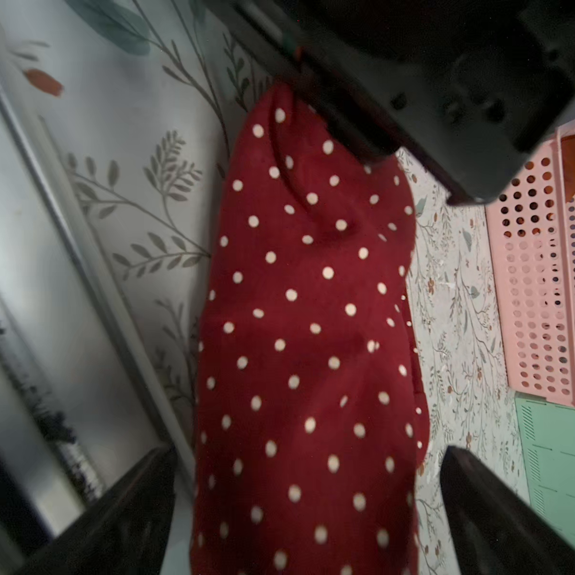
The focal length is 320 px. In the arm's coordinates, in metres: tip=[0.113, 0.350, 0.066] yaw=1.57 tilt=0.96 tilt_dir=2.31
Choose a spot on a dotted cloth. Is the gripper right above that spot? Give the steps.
Dotted cloth: pixel (314, 430)
Where the gripper would land: (318, 467)
Gap right in the picture ≈ -0.007 m
Gap up in the picture ≈ 0.012 m
Picture right, in the arm's axes = (cos(yaw), sin(yaw)) = (cos(1.57), sin(1.57)) = (0.001, 1.000)
Picture up, in the arm's axes = (-sin(yaw), cos(yaw)) = (-1.000, 0.001)
Move = gap right × picture right + gap up × picture up = -0.007 × (0.001, 1.000) + 0.012 × (-1.000, 0.001) = (-0.012, -0.007) m
Goal = tip + move = (0.113, 0.350) + (-0.012, -0.007) = (0.101, 0.343) m
Length of the move = √((-0.012)² + (-0.007)²) = 0.014 m
Lined up (within 0.02 m)? 0.014 < 0.02, so yes
